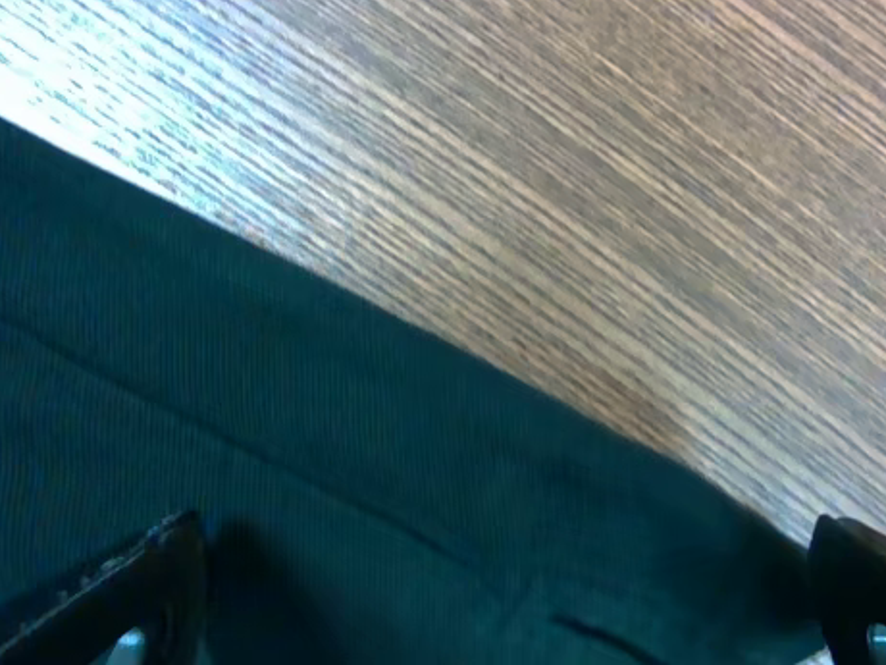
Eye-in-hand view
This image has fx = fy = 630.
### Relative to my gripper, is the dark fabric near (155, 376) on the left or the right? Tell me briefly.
Left, as far as I can tell.

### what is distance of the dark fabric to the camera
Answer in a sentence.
It's 11.0 cm away.

